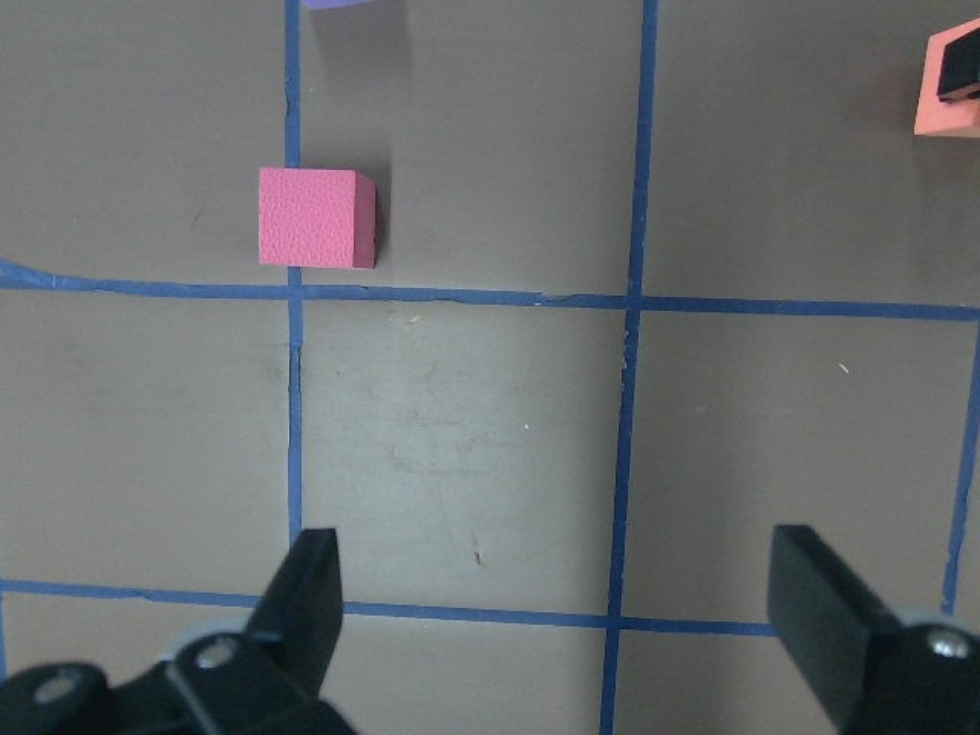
- What's the grasp width for the pinkish-red block at (314,213)? [inches] Reply in plain English.
- The span of the pinkish-red block at (314,213) from edge to edge is 2.9 inches.
